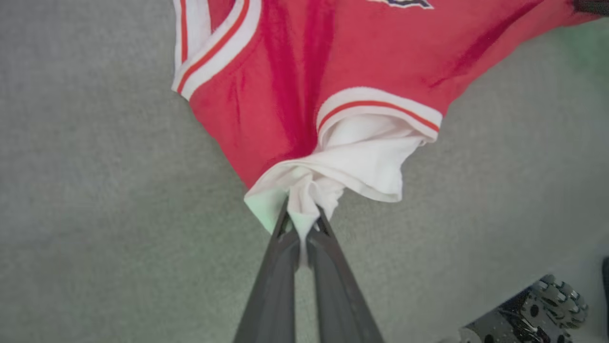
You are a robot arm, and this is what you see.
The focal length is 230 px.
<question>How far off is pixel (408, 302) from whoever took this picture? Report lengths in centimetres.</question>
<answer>about 18.1 cm</answer>
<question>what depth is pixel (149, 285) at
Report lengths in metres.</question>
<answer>about 0.148 m</answer>
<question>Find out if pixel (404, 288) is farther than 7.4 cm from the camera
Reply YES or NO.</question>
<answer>YES</answer>
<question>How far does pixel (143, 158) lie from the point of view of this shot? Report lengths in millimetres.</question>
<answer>about 143 mm</answer>
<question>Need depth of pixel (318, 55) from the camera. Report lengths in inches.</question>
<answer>about 6.3 in</answer>
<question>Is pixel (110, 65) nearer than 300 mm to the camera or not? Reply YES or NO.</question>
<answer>YES</answer>
